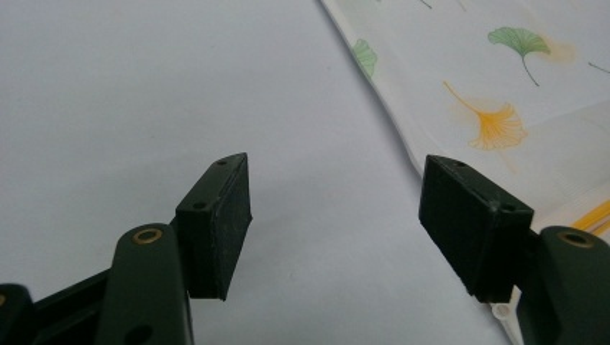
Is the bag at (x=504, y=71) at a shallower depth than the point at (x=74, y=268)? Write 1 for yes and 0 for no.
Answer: 0
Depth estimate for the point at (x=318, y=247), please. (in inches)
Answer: The point at (x=318, y=247) sits about 6.0 in away.
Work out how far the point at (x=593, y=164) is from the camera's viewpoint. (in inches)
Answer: Maybe 8.3 in.
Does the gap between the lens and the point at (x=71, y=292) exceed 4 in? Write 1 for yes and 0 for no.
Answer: 0
